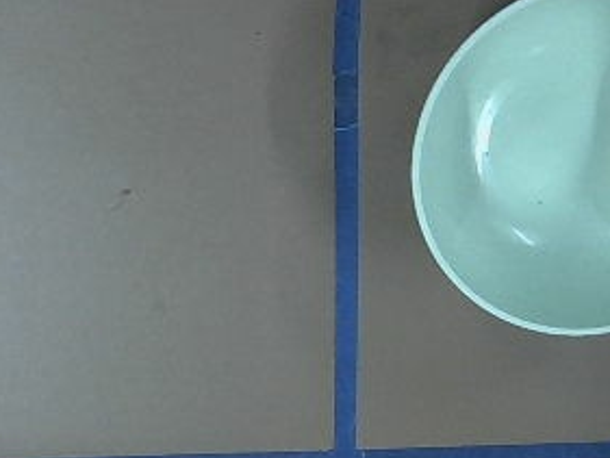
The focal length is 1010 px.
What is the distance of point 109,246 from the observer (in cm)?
43.5

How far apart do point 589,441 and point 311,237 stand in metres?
0.166

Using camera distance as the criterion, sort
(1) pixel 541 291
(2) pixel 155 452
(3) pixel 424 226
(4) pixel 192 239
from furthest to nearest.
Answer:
(2) pixel 155 452 > (4) pixel 192 239 > (1) pixel 541 291 > (3) pixel 424 226

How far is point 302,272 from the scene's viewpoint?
0.442 meters

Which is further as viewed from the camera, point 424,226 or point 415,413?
point 415,413

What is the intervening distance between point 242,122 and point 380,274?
0.090m

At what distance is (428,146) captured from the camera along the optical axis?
0.395 meters

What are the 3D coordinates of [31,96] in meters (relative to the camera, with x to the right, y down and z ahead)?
(-0.112, -0.054, 0.416)

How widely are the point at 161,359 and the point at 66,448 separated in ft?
0.206

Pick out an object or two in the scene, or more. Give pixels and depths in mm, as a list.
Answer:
- green bowl [595,155]: 427 mm

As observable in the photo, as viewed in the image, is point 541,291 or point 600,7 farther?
point 541,291

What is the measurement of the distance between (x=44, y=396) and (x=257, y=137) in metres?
0.152

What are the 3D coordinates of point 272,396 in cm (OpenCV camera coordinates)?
(-1.5, 7.6, 45.8)

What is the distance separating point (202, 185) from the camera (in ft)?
1.409

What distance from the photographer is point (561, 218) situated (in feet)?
1.421

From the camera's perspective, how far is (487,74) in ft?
1.350

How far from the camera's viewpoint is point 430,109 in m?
0.376

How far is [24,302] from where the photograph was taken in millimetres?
441
